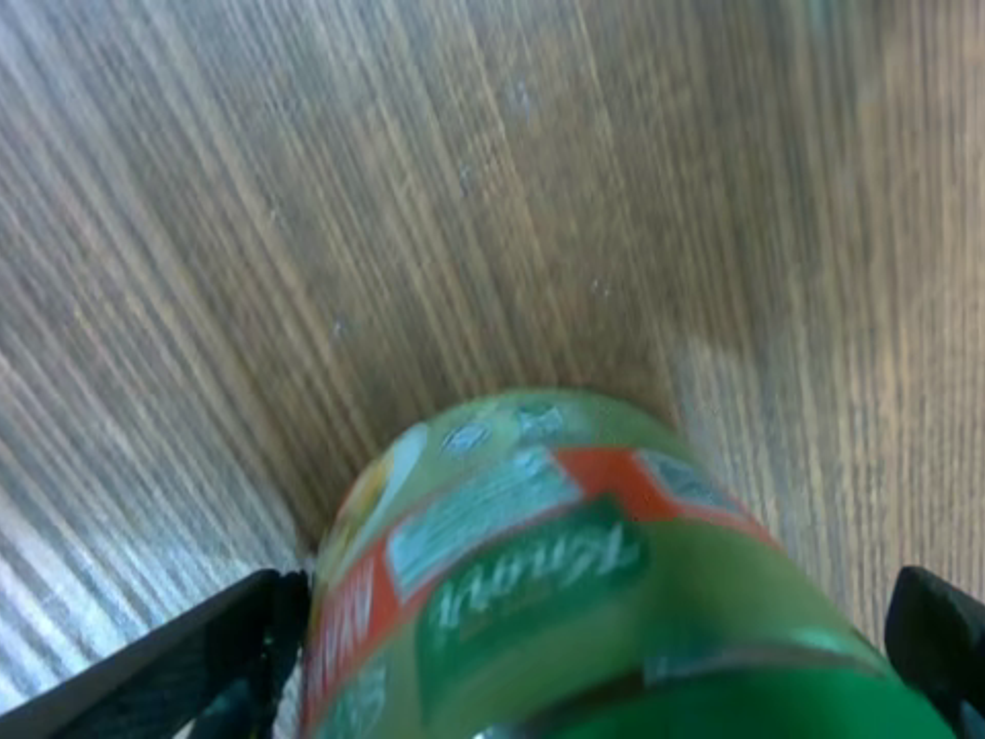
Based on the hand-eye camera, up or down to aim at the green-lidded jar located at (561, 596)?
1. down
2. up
2.
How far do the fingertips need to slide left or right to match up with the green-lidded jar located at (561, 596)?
left 0.2 centimeters
